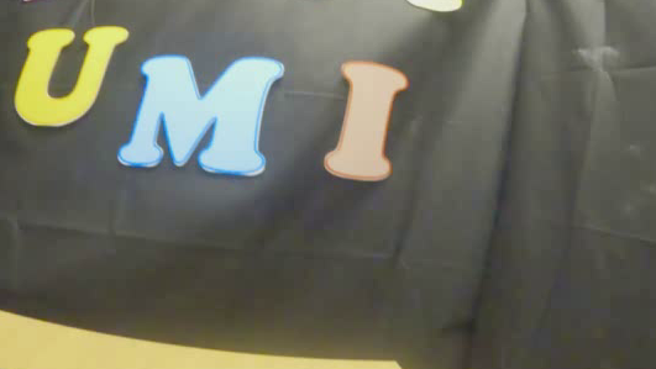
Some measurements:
Q: How far into the scene is the spot at 124,66, counting from the camera (centimetres)? No need to be exact.
A: about 84 cm
Q: dist the spot at 231,73 to the spot at 268,149 (centimetres)? No need to be exact.
A: about 23 cm
Q: How far is the spot at 124,66 to the spot at 101,275 (centimetres)? No need to be exact.
A: about 55 cm
